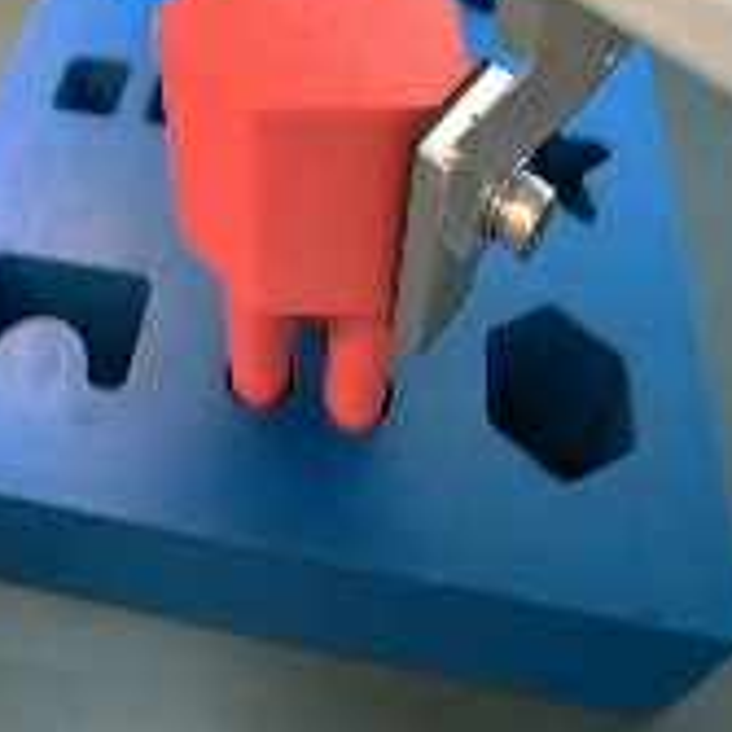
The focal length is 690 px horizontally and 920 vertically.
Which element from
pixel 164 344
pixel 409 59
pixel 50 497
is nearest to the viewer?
pixel 409 59

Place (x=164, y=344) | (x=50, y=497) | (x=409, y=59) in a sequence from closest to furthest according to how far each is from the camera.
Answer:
(x=409, y=59) < (x=50, y=497) < (x=164, y=344)

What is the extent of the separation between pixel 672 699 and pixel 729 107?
0.23m

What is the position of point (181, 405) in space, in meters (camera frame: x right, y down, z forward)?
(-0.048, 0.008, 0.175)

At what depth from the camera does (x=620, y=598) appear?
6.53 inches

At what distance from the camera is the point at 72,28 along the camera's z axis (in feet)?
0.79

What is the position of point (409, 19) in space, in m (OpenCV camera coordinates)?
(0.008, -0.047, 0.123)

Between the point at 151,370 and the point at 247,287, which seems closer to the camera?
the point at 247,287

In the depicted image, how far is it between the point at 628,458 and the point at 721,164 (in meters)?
0.18

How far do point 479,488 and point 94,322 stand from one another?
0.404 ft

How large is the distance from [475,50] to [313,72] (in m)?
0.15

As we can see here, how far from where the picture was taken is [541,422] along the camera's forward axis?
0.23 m

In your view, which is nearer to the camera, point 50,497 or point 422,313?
point 422,313

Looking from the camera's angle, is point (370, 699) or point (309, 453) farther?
point (370, 699)

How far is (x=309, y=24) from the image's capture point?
120 mm

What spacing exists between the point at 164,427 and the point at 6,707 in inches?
3.12

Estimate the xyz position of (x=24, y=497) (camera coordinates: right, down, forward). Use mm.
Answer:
(-84, 24, 159)

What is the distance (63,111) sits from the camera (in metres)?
0.22

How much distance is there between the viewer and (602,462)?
0.20m

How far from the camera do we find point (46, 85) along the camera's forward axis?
0.736ft

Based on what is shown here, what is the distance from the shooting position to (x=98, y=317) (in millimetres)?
206

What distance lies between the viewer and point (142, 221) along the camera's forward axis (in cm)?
20.2

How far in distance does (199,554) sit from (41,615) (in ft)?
0.22
